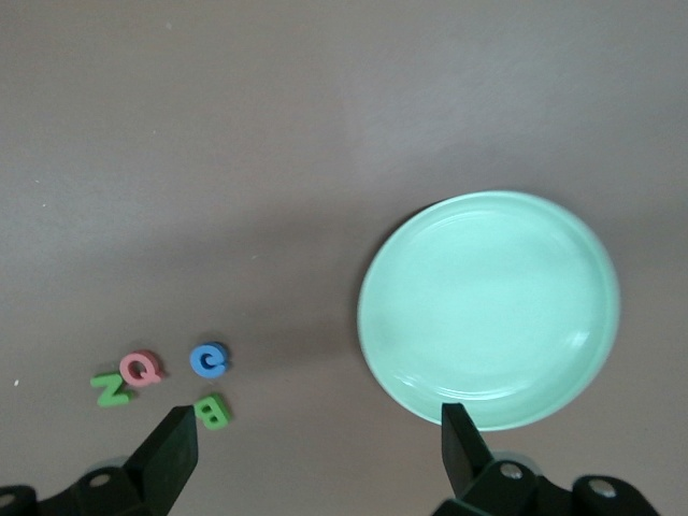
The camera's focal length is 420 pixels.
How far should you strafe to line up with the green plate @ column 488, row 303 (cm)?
right by 13.1

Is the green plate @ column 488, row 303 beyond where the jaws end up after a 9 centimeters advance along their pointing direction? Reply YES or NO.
YES

